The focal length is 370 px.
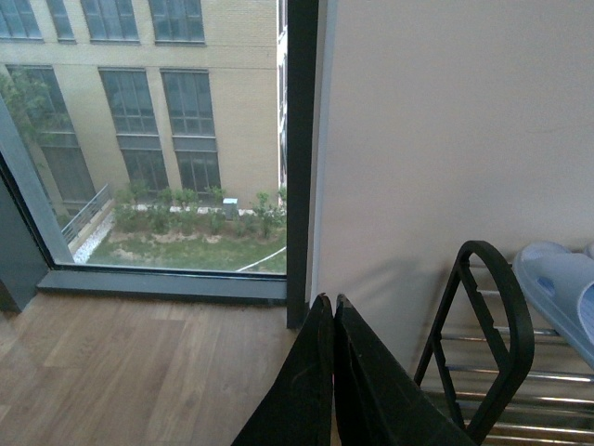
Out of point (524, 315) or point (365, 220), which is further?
point (365, 220)

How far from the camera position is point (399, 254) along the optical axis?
541 millimetres

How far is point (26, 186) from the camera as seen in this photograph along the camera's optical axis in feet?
3.22

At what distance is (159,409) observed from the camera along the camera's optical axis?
0.81m

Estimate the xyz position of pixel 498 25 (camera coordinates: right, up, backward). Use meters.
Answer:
(0.202, 0.203, -0.368)

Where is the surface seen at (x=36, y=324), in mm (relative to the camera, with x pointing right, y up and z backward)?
(-720, -267, -1016)

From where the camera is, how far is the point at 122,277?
114.2cm

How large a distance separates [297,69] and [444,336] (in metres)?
0.49

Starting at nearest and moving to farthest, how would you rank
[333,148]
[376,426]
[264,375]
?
[376,426] → [333,148] → [264,375]

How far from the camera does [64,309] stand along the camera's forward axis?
1065 mm

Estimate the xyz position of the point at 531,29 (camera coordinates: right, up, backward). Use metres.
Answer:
(0.235, 0.199, -0.368)

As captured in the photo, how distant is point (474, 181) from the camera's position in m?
0.47

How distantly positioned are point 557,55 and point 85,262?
4.046 feet

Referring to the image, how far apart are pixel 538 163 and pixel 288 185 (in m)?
0.38

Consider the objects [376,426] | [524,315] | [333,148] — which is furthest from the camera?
[333,148]

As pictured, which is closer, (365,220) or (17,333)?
(365,220)

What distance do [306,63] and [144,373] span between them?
786 millimetres

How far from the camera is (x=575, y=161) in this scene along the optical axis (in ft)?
1.47

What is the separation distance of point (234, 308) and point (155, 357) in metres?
0.24

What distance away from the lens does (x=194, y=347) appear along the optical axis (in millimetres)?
954

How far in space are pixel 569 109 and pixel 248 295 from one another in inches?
34.09

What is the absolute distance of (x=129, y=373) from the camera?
2.923 ft
